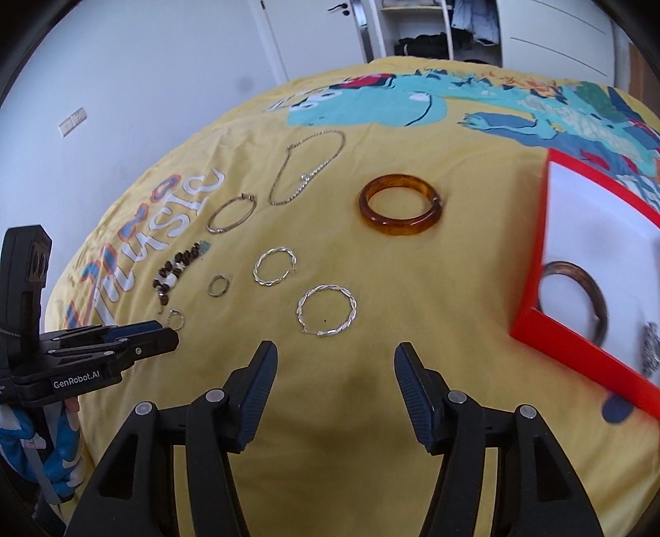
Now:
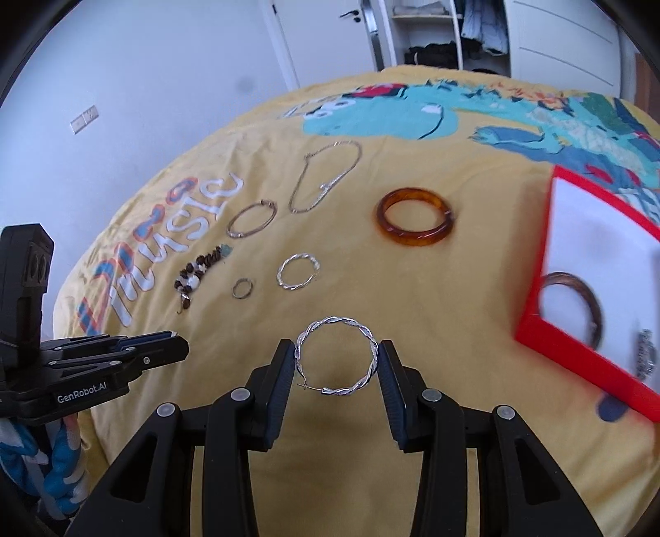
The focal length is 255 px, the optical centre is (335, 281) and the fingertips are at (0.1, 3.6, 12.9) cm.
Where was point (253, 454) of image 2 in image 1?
[232, 456]
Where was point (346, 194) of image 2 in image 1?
[328, 184]
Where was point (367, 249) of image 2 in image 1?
[347, 240]
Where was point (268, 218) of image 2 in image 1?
[247, 212]
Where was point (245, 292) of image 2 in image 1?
[221, 289]
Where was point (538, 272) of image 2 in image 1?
[537, 261]
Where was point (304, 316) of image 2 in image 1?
[280, 314]
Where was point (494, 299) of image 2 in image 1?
[487, 291]
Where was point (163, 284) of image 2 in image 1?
[143, 284]
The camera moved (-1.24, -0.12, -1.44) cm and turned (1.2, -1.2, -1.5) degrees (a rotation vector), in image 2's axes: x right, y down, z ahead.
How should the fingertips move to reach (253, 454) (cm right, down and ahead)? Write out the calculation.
In image 1: (232, 456)
Lens distortion: too large to triangulate
Estimated depth ≈ 13.2 cm
Right of the camera ≈ -5.3 cm
Down from the camera ≈ 11.3 cm
Offset = (right, down, depth) - fingertips = (-5.3, 11.3, 13.2) - (0.1, 3.6, 12.9) = (-5.4, 7.7, 0.3) cm
Between the fingers? no
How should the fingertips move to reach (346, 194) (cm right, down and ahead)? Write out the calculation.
In image 1: (328, 184)
Lens distortion: too large to triangulate
Estimated depth ≈ 27.2 cm
Right of the camera ≈ 1.2 cm
Down from the camera ≈ -9.6 cm
Offset = (right, down, depth) - fingertips = (1.2, -9.6, 27.2) - (0.1, 3.6, 12.9) = (1.1, -13.2, 14.3) cm
Between the fingers? no
